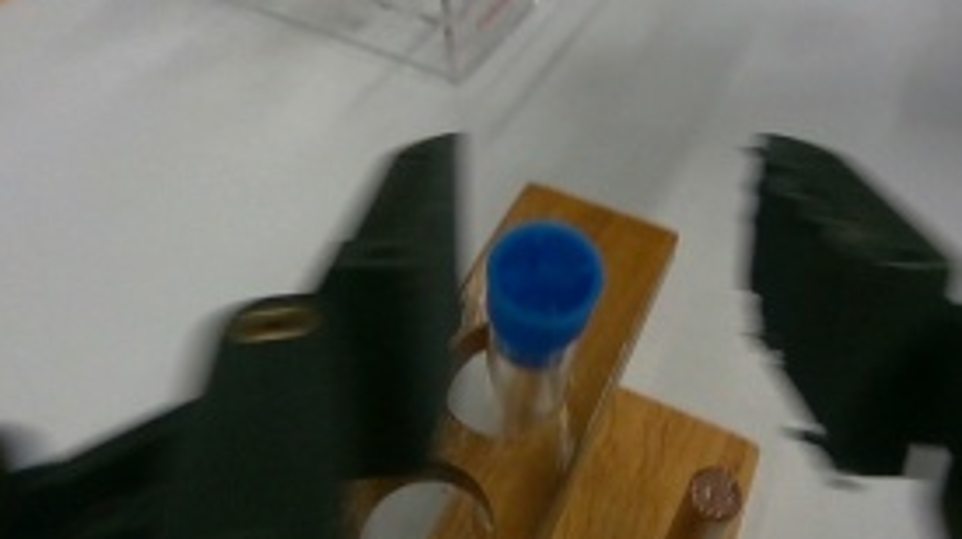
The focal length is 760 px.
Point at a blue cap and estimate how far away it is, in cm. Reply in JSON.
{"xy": [547, 267], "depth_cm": 10.8}
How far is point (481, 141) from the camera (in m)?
0.302
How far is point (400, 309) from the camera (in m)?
0.075
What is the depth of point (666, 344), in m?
0.238
